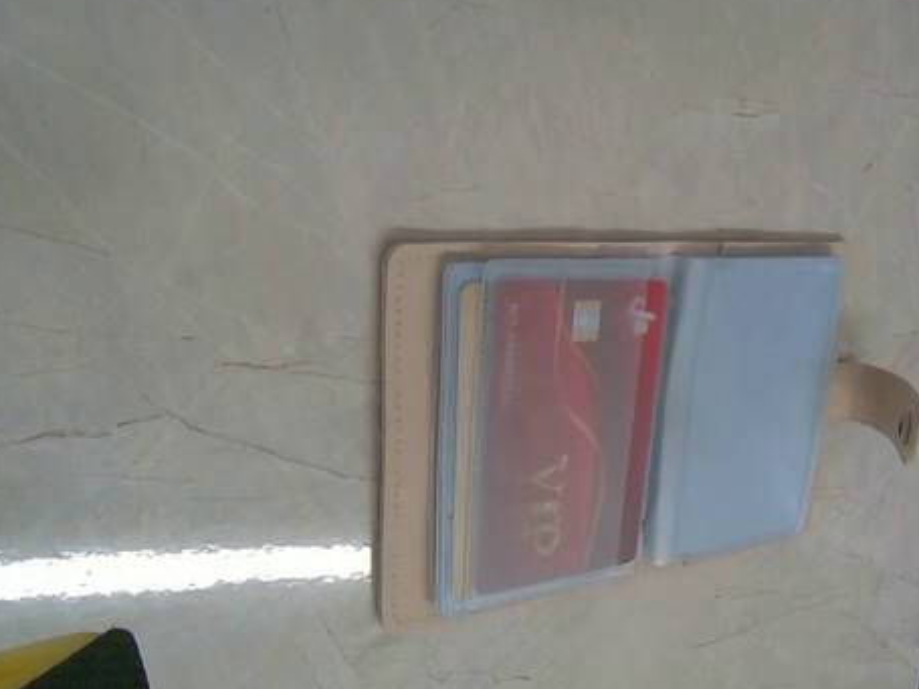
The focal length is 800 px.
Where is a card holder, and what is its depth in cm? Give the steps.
Position in the image: (760, 395)
Opposite edges: (643, 239), (650, 560)
Size in pixels = sqrt((650 - 643)^2 + (560 - 239)^2) = 321 px
True size: about 10.0 cm
Depth = focal length * true size / size in pixels = 800 * 10.0 / 321 = 24.9 cm
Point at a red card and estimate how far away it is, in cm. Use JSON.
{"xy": [574, 425], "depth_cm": 21.7}
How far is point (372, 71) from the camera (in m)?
0.175
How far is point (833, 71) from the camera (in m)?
0.238
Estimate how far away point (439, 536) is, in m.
0.207
